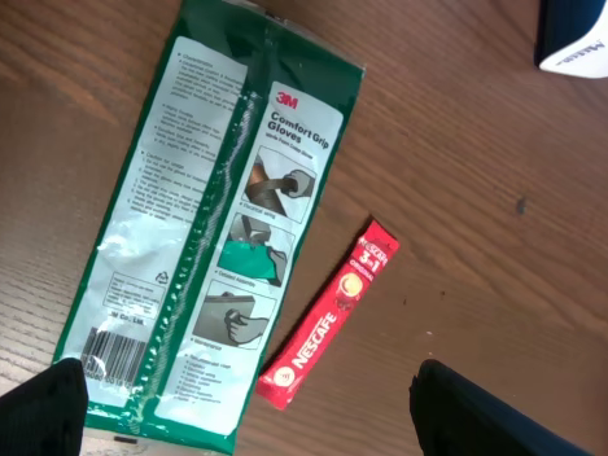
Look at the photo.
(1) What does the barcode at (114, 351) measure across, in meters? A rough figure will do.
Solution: 0.03 meters
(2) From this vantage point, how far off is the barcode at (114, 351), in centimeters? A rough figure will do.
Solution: 27 centimeters
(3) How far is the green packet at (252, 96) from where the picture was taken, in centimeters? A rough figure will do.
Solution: 28 centimeters
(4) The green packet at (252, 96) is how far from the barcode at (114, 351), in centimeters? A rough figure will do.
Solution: 19 centimeters
